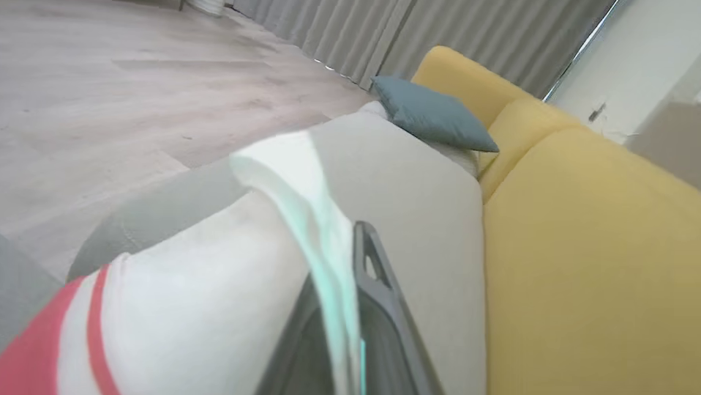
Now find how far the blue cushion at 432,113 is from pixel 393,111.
0.16 meters.
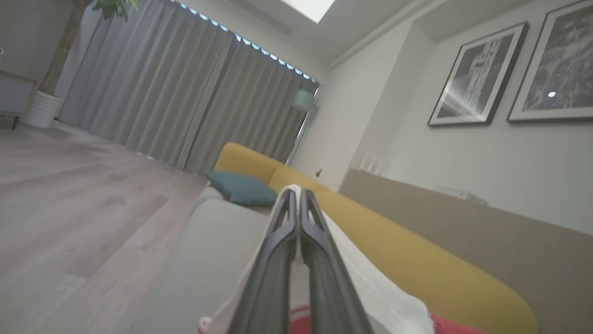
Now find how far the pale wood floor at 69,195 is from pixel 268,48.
3.01 meters.
